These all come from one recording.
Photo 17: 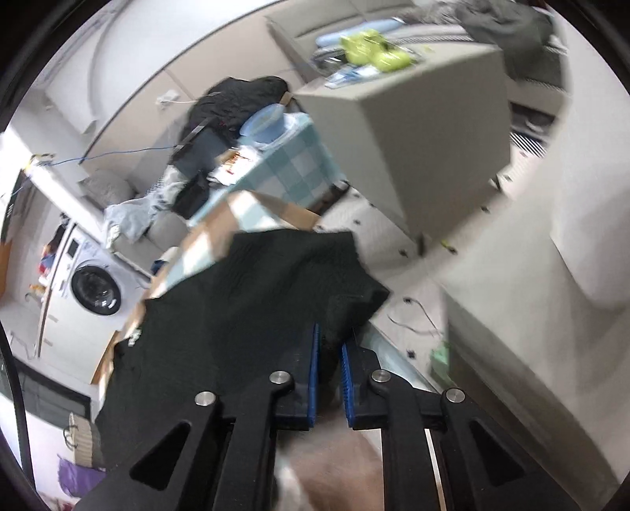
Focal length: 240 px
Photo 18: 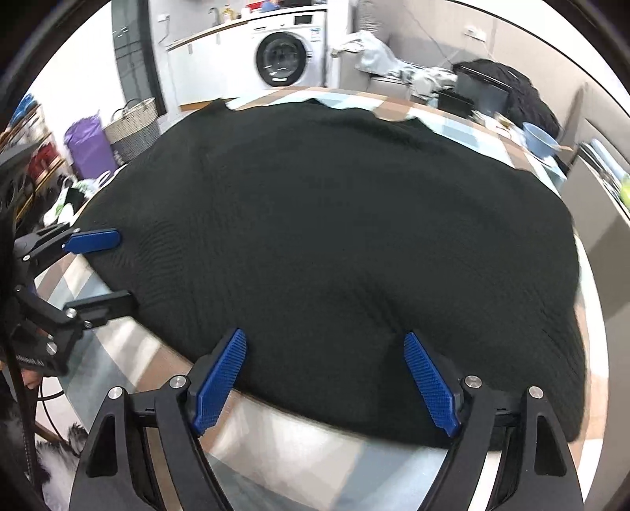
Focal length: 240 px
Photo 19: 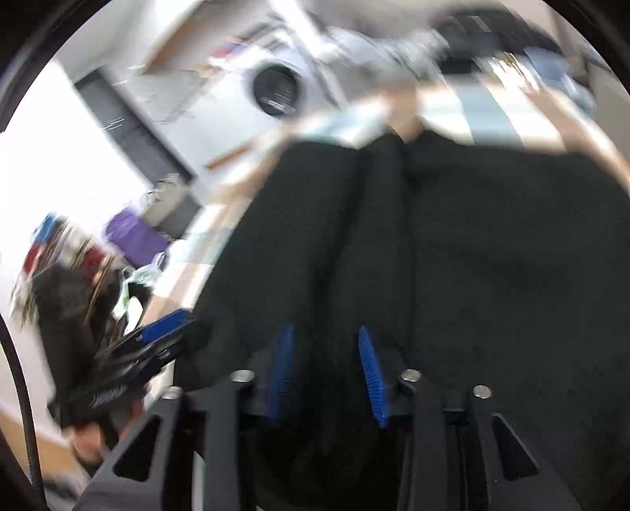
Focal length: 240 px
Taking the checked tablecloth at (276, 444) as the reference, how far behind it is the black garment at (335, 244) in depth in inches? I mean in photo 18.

about 2.3 in

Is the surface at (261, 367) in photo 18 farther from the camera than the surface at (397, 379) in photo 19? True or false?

true

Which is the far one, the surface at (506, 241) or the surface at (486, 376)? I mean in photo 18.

the surface at (506, 241)

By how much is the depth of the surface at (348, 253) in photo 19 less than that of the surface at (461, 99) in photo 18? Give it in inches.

19.9 in

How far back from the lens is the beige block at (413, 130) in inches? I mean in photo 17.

about 14.8 in

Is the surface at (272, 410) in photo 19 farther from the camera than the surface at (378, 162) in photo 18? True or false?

false

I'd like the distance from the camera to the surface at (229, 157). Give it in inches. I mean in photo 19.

about 101.0 in

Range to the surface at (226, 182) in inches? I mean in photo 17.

about 29.6 in

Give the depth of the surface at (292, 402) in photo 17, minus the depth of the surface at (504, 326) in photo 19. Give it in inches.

-1.4 in

